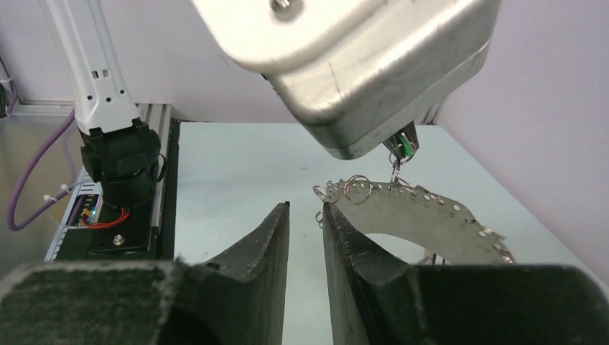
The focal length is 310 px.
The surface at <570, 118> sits 0.582 m from the camera.
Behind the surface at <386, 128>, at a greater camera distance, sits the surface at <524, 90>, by 0.603 m.
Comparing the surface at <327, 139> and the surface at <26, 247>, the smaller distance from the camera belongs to the surface at <327, 139>.
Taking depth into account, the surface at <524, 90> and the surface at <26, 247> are 0.924 m apart.
